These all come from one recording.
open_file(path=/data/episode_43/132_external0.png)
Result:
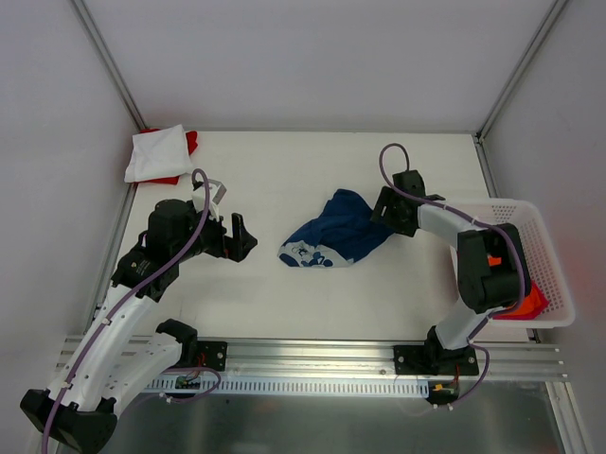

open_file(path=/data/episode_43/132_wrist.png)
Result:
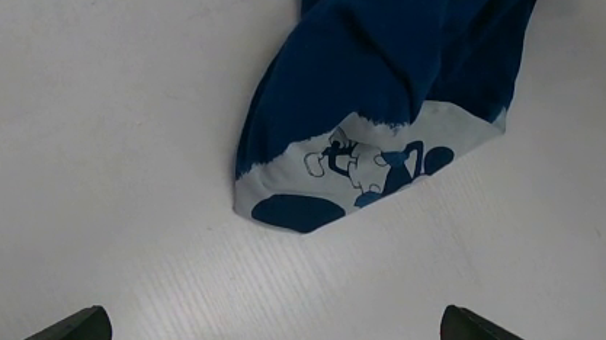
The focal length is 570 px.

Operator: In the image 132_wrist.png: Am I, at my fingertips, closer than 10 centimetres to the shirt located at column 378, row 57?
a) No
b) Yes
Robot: a
